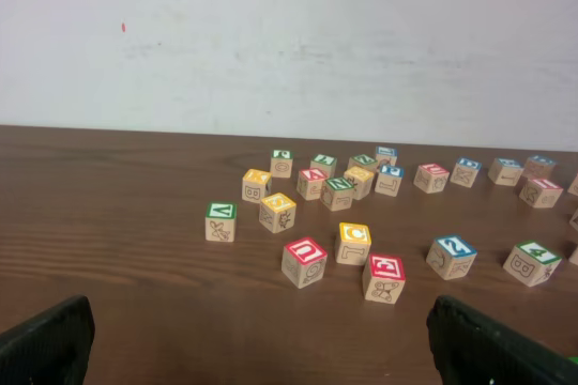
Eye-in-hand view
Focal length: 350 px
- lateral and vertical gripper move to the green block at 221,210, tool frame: 4 centimeters left, 11 centimeters down
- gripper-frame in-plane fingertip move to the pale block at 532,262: 27 centimeters right, 14 centimeters down
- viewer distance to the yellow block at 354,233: 35 centimeters
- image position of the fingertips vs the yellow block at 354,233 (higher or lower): Lower
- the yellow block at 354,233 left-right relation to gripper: Right
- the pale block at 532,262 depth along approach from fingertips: 20 centimeters
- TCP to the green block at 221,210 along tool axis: 25 centimeters
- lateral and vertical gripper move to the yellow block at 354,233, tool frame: 10 centimeters right, 12 centimeters down
